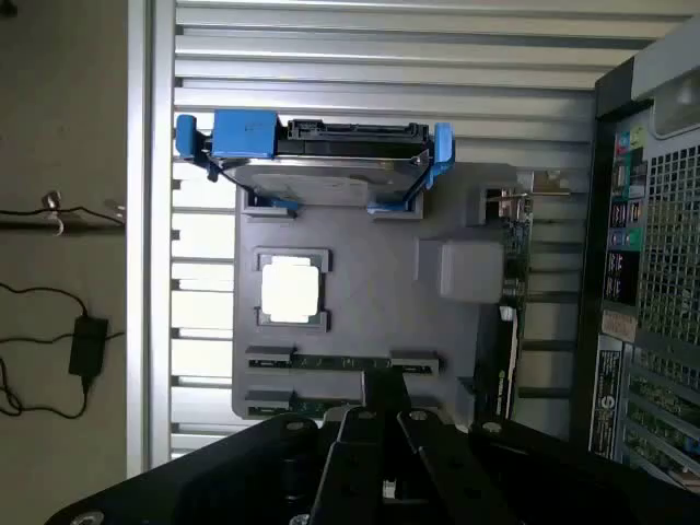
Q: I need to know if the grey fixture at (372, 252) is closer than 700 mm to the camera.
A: Yes.
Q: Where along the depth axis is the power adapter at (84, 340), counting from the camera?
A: 121.9 cm.
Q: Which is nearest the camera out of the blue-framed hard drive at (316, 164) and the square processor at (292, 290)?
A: The blue-framed hard drive.
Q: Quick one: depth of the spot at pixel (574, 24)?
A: 33.2 cm.
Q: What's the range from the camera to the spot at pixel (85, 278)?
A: 122.1 cm.
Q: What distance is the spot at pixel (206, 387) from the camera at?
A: 35.3 cm.
